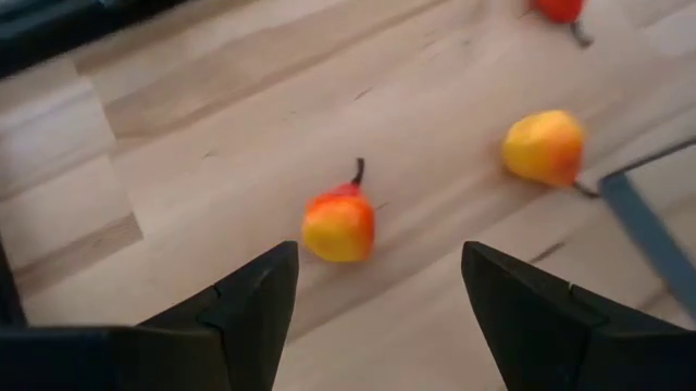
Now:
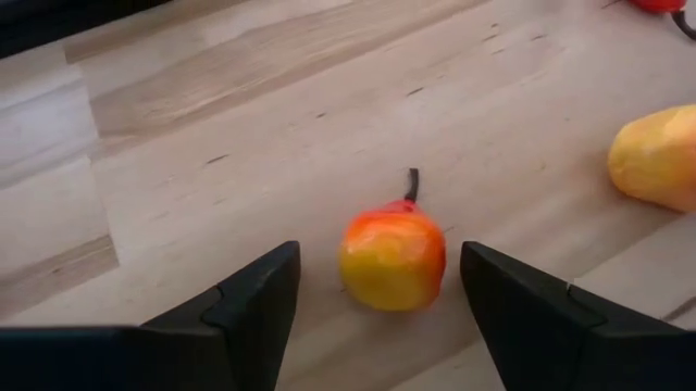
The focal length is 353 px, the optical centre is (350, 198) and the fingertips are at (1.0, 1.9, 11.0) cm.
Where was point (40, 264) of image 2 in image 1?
[84, 238]
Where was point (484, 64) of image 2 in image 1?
[421, 68]
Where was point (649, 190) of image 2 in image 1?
[525, 172]
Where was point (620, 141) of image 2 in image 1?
[509, 136]
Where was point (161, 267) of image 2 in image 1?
[176, 237]
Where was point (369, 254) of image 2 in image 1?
[323, 225]
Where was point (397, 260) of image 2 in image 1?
[342, 228]
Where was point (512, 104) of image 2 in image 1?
[440, 103]
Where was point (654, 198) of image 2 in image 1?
[531, 176]
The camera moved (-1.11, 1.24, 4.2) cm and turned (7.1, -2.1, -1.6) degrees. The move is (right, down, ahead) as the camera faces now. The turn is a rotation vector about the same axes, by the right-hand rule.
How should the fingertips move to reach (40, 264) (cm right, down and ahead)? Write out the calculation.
Same point in image 1: (84, 238)
Lens distortion: small
With the camera's turn undone = (84, 238) rotated by (-7.1, 2.1, 1.6) degrees = (97, 274)
Shift in x = 97 - 40 = 57 px
Pixels from centre = 97 - 350 = -253 px
Depth = (focal length * move right - pixels from centre * move ahead) / shift = (353 * (-1.11) - (-253) * 4.2) / 57 = (-391.83 - (-1062.6)) / 57 = 670.77 / 57 = 11.8 cm
Right of the camera = (x - centre x) * depth / focal length = (40 - 350) * 11.8 / 353 = -10.4 cm
Down from the camera = (y - centre y) * depth / focal length = (264 - 198) * 11.8 / 353 = 2.2 cm
From the fingertips = (right, down, depth) - fingertips = (-10.4, 2.2, 11.8) - (1.0, 1.9, 11.0) = (-11.4, 0.3, 0.8) cm
Between the fingers? no
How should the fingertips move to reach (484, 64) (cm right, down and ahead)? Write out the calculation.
Same point in image 1: (421, 68)
Lens distortion: small
With the camera's turn undone = (421, 68) rotated by (-7.1, 2.1, 1.6) degrees = (435, 117)
Shift in y = 117 - 64 = 53 px
Pixels from centre = 117 - 198 = -81 px
Depth = (focal length * move down - pixels from centre * move ahead) / shift = (353 * 1.24 - (-81) * 4.2) / 53 = (437.72 - (-340.2)) / 53 = 777.92 / 53 = 14.7 cm
Right of the camera = (x - centre x) * depth / focal length = (484 - 350) * 14.7 / 353 = 5.6 cm
Down from the camera = (y - centre y) * depth / focal length = (64 - 198) * 14.7 / 353 = -5.6 cm
From the fingertips = (right, down, depth) - fingertips = (5.6, -5.6, 14.7) - (1.0, 1.9, 11.0) = (4.6, -7.5, 3.7) cm
Between the fingers? no
